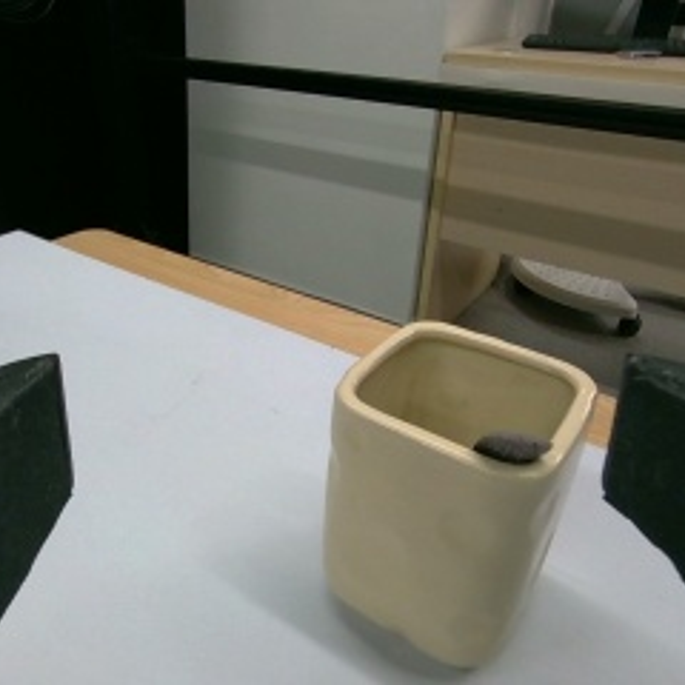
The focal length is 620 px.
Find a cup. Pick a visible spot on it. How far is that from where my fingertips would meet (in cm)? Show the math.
Where the fingertips would meet: pixel (333, 378), depth ≈ 11.2 cm
Cup: pixel (452, 506), depth ≈ 20.0 cm
Ahead = object depth - fingertip depth = 20.0 - 11.2 = 8.8 cm
Right of the fingertips ≈ 4.5 cm
Down from the fingertips ≈ 4.7 cm
Total distance = sqrt(ahead^2 + right^2 + down^2) = sqrt(8.8^2 + 4.5^2 + 4.7^2) = 10.9 cm
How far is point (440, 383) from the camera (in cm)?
27.4
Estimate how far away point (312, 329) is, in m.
0.526
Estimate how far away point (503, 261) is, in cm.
209.6
